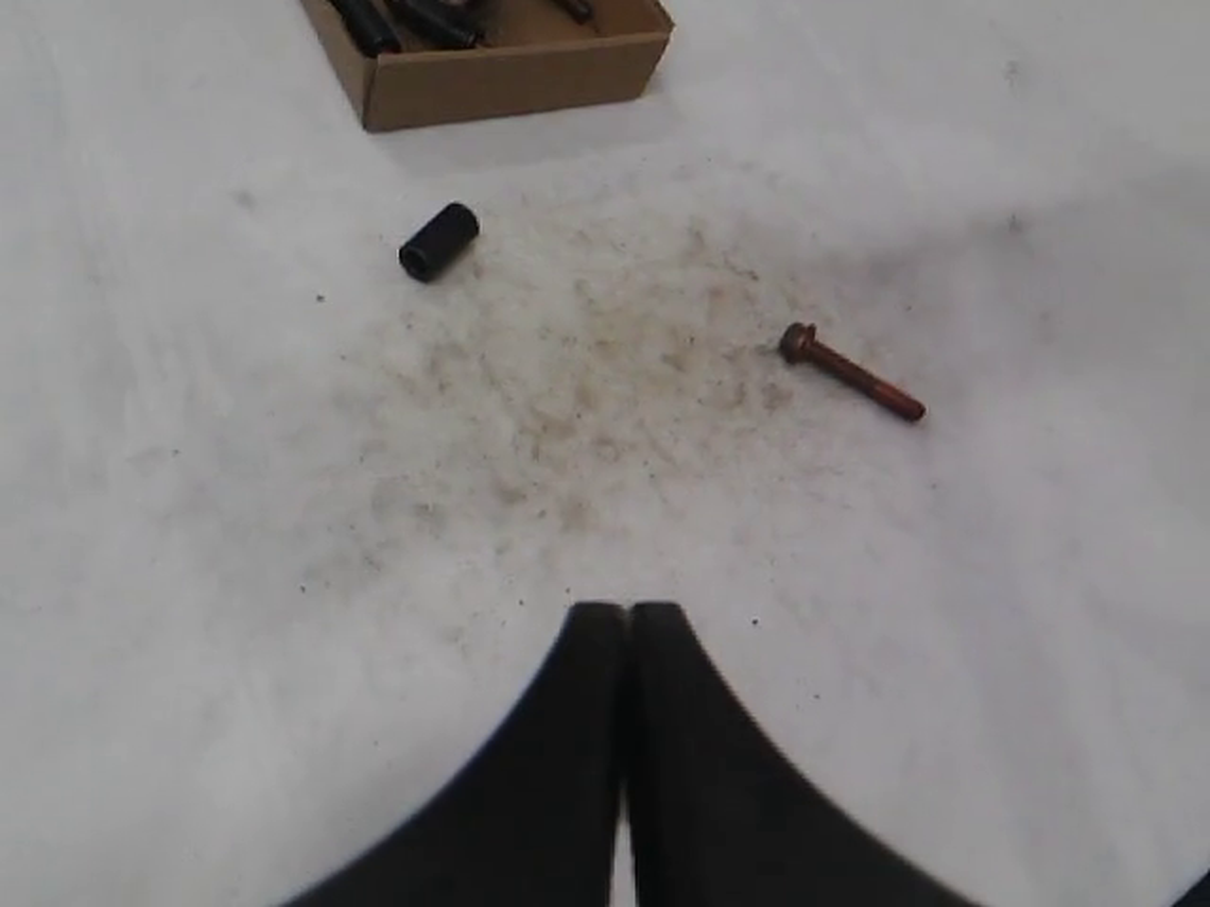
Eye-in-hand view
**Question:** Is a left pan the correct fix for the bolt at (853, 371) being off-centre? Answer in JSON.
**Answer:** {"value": "no"}

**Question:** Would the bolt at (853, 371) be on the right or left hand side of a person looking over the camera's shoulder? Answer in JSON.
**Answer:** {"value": "right"}

